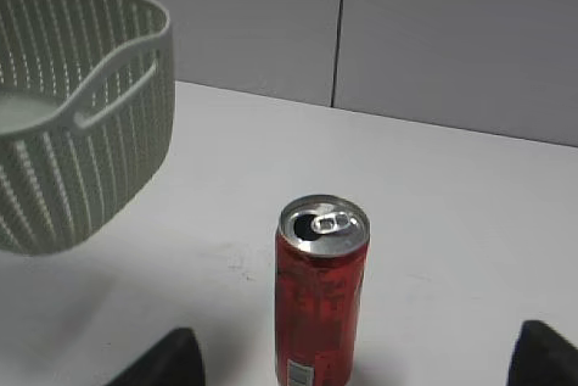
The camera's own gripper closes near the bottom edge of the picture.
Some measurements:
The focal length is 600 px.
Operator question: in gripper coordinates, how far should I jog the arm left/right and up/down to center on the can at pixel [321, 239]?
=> The sideways and vertical offset from the gripper's axis to the can at pixel [321, 239] is 1.8 centimeters to the left and 6.0 centimeters down.
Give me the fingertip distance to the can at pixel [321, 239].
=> From the fingertips, the distance to the can comes to 21.9 centimeters.
